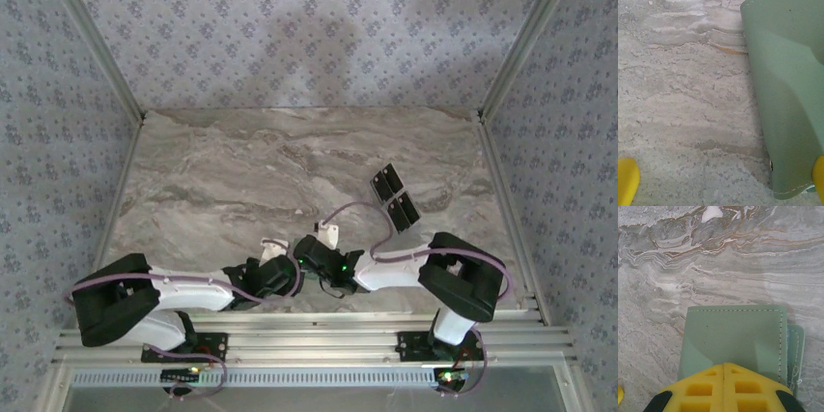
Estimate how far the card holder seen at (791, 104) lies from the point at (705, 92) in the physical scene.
approximately 1.8 in
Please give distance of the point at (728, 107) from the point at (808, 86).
approximately 1.7 in
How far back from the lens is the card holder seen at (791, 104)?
approximately 3.6 in
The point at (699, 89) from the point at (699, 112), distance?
approximately 0.5 in
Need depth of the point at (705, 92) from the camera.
approximately 4.1 in
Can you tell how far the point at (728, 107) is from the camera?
approximately 4.1 in
